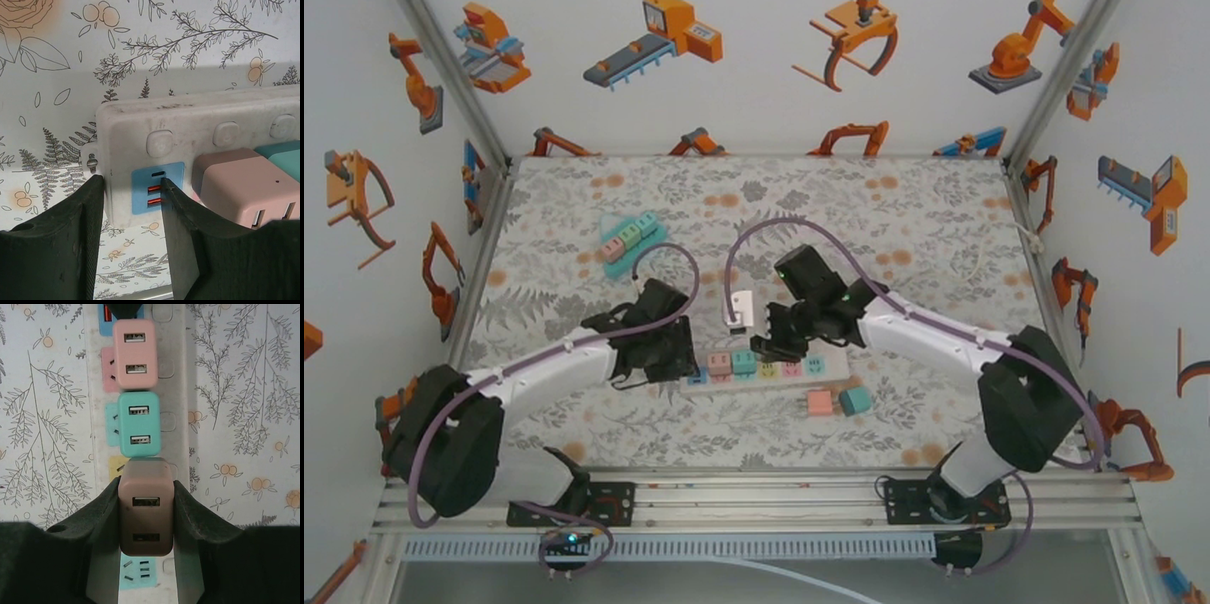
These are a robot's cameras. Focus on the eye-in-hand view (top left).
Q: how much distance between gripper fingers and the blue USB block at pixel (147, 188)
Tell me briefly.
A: Right now, the blue USB block at pixel (147, 188) is 0.4 inches from the gripper tips.
